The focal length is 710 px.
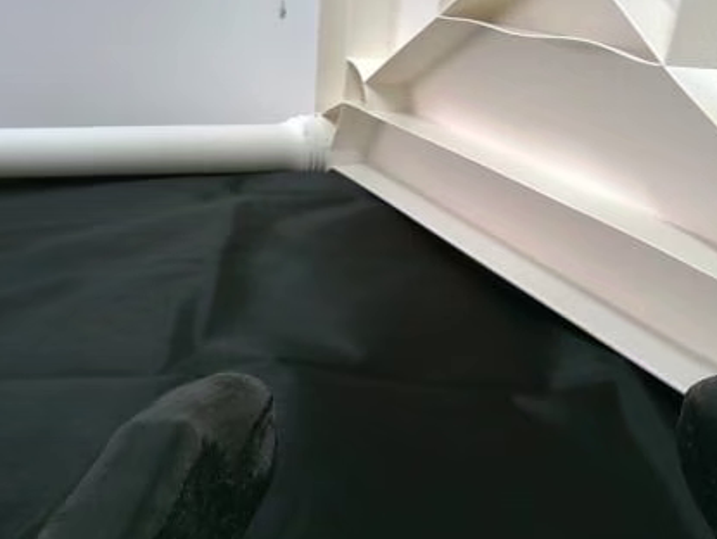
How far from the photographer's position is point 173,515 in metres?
0.067

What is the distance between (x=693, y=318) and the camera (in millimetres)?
303

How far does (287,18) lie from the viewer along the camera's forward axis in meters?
0.598

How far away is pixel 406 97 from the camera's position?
517 millimetres

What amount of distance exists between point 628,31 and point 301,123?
312 mm

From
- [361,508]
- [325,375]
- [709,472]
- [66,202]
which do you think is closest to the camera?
[709,472]

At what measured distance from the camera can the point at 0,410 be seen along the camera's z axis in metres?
0.280

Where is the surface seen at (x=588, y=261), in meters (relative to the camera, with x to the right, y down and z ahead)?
(0.119, -0.004, 0.358)

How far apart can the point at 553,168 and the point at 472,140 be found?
7.7 centimetres

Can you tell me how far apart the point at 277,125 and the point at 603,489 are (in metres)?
0.408

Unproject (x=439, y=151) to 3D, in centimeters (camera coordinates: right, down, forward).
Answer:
(5.4, -7.7, 46.8)

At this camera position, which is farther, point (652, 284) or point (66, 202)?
point (66, 202)

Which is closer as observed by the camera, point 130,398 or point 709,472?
point 709,472

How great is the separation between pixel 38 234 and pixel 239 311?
14.8cm

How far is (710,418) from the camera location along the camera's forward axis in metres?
0.086

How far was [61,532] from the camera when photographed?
0.208 feet

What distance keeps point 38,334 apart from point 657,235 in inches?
11.22

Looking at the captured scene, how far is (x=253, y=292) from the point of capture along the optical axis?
1.251ft

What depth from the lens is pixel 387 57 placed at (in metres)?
0.519

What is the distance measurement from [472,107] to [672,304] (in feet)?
0.656

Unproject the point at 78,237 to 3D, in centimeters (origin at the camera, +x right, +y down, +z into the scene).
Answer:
(-16.1, -1.8, 43.2)

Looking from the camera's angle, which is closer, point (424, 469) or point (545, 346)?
point (424, 469)

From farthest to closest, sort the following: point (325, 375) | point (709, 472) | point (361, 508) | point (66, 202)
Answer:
point (66, 202) → point (325, 375) → point (361, 508) → point (709, 472)
